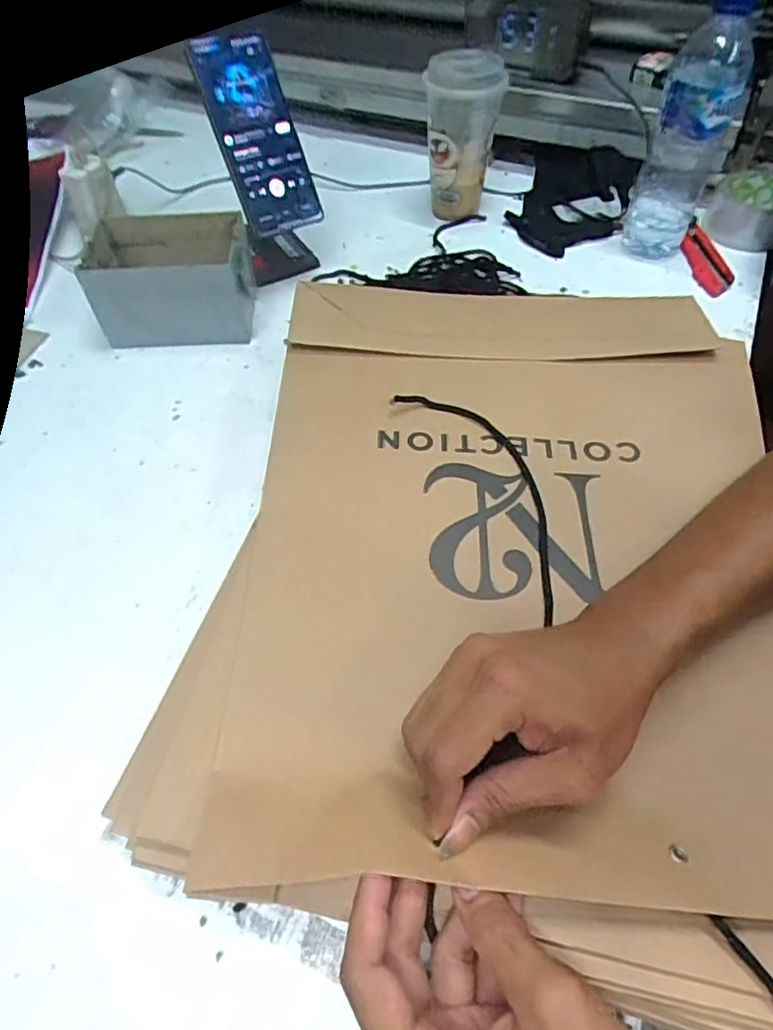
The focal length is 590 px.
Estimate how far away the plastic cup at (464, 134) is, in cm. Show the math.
Opposite edges: (461, 48), (471, 217)
True span ≈ 18.9 cm
Span in pixels = √((471 - 461)² + (217 - 48)²) = 169 px
Distance from the camera = focal length × true span / span in pixels = 590 × 18.9 / 169 = 66.0 cm
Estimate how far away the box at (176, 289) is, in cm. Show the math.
Opposite edges: (77, 280), (255, 280)
True span ≈ 17.4 cm
Span in pixels = 255 - 77 = 178 px
Distance from the camera = focal length × true span / span in pixels = 590 × 17.4 / 178 = 57.7 cm
